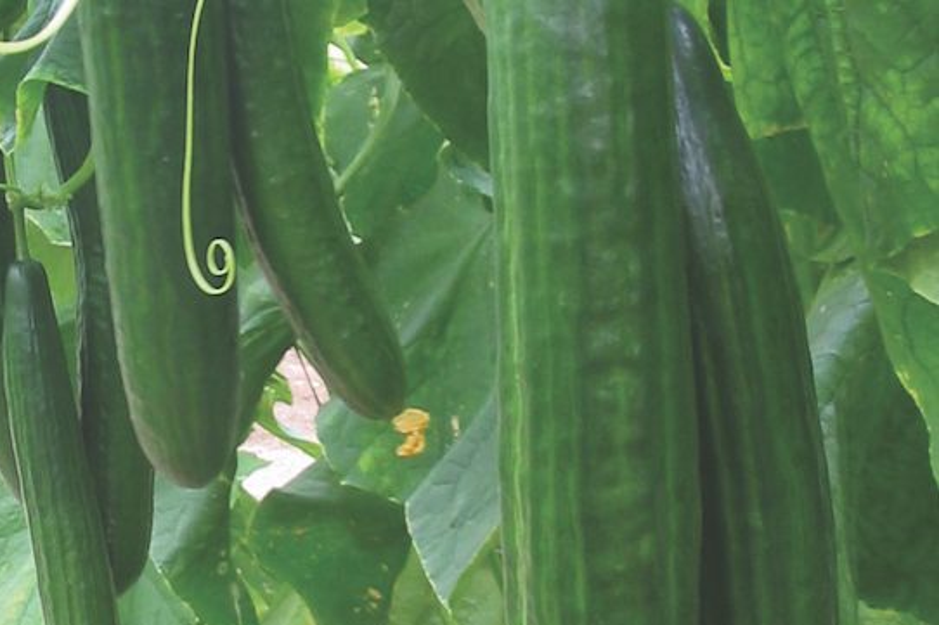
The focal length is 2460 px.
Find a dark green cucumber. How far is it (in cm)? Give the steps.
Pixel: (101, 359)
Opposite edges: (63, 89), (132, 580)
Size in the image = sqrt((132 - 63)^2 + (580 - 89)^2) = 496 px
Real size: about 23.3 cm
Depth = focal length * real size / size in the image = 2460 * 23.3 / 496 = 115.6 cm
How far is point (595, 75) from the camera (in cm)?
85.7
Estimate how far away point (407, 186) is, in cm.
163.3
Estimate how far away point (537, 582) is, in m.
0.865
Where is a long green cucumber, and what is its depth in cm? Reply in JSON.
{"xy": [751, 433], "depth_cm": 88.7}
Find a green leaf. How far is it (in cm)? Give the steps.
Pixel: (428, 335)
Opposite edges: (387, 494), (463, 189)
Size in the image = sqrt((463 - 387)^2 + (494 - 189)^2) = 314 px
Real size: about 19.8 cm
Depth = focal length * real size / size in the image = 2460 * 19.8 / 314 = 155.1 cm
